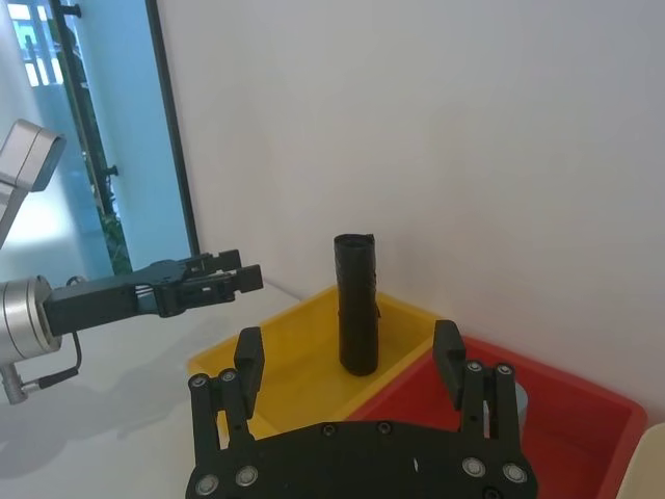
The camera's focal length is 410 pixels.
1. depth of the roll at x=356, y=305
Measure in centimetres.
43.8
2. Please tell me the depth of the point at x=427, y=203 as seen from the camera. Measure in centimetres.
43.7
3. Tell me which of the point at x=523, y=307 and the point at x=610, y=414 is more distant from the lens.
point at x=523, y=307
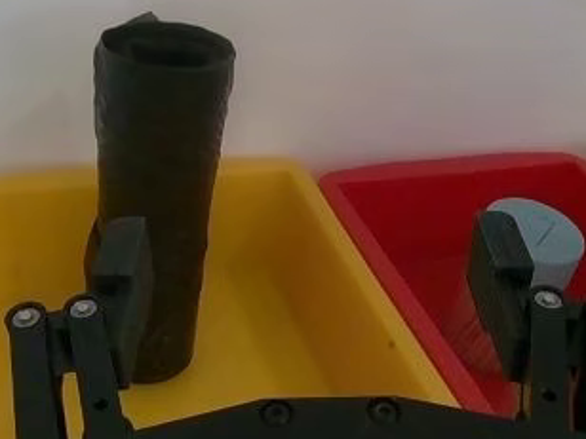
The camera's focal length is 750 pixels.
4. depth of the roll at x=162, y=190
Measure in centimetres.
30.0
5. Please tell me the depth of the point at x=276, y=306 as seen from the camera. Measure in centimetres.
43.8
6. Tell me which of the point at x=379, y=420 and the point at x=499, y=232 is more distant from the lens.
point at x=499, y=232
